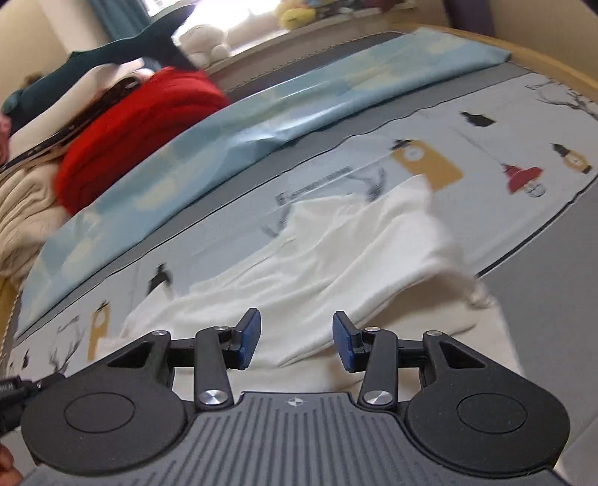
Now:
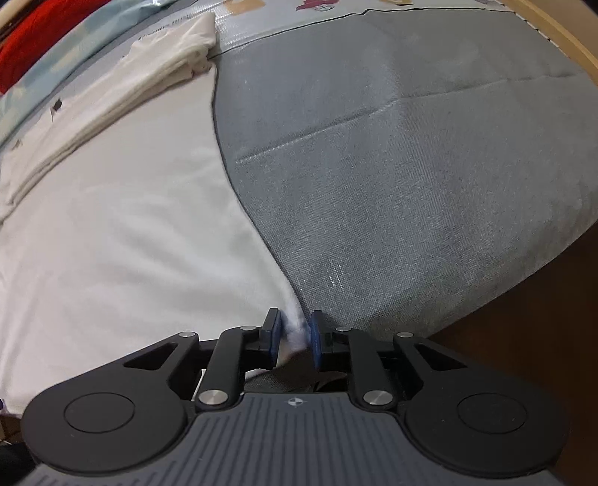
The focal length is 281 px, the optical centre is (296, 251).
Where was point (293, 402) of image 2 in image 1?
on the gripper
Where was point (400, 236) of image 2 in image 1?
out of view
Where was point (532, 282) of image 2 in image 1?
out of view
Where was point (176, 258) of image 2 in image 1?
out of view
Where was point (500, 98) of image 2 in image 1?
out of view
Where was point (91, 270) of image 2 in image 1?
out of view
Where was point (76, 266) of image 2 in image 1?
out of view
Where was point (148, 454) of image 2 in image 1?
on the gripper
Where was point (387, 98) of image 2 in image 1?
out of view
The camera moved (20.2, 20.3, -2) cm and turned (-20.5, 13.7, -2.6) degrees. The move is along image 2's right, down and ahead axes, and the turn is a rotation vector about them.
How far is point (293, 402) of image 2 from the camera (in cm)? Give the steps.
In image 1: it moves with the camera, so can't triangulate
Estimated depth ≈ 5.7 cm
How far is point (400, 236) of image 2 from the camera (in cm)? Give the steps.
In image 1: out of view, so can't triangulate
Estimated depth ≈ 17.8 cm
